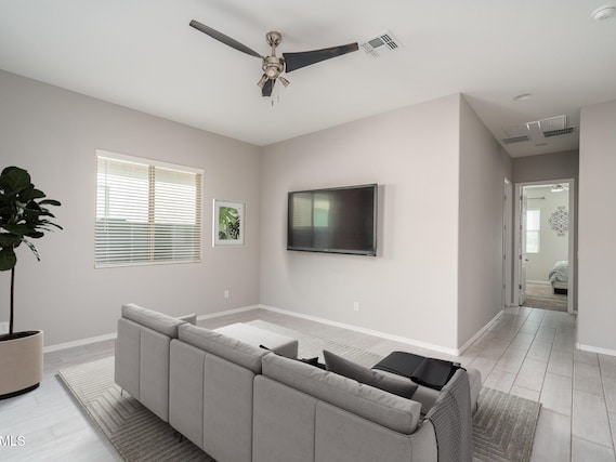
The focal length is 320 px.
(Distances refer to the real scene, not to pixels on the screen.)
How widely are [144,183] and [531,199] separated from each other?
34.0 ft

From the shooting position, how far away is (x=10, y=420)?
218 centimetres

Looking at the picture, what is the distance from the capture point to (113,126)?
3929 mm

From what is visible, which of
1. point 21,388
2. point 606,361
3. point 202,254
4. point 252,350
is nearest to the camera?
point 252,350

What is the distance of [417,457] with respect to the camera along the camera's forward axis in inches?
44.0

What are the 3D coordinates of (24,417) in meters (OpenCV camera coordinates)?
(-2.07, 1.36, 2.23)

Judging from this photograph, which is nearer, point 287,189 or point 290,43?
point 290,43

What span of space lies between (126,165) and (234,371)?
141 inches

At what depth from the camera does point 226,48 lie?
276cm

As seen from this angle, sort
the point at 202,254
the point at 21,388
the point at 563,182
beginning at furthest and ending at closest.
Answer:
1. the point at 563,182
2. the point at 202,254
3. the point at 21,388

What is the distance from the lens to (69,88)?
3.50 meters

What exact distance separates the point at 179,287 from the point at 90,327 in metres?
1.20

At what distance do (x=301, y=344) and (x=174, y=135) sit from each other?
3.43 m

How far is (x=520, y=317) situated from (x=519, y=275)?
3.88ft

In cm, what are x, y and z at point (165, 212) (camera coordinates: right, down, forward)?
(-208, -27, 452)

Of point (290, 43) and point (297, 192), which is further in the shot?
point (297, 192)

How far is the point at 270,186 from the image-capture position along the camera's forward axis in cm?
573

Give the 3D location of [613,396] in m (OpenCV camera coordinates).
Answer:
(2.62, 1.43, 2.86)

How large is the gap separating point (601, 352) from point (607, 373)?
688mm

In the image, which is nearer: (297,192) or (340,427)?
(340,427)

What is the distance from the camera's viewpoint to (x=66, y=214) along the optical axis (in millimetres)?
3539

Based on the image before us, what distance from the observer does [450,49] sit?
2812 millimetres

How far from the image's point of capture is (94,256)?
3.78 meters
